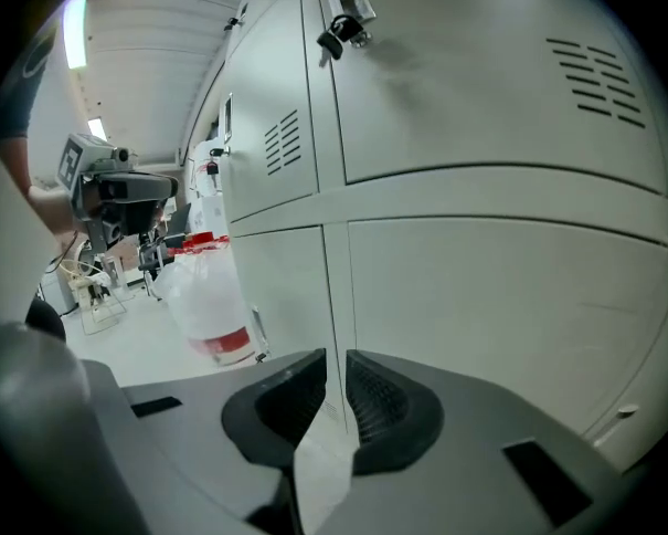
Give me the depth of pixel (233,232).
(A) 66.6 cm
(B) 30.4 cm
(B) 30.4 cm

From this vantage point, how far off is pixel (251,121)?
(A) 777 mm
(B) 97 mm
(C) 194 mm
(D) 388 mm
(C) 194 mm

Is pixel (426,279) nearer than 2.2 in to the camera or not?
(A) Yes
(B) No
(B) No

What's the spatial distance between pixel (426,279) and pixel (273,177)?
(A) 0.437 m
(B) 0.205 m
(B) 0.205 m

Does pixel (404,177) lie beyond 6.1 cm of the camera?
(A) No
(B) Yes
(B) Yes

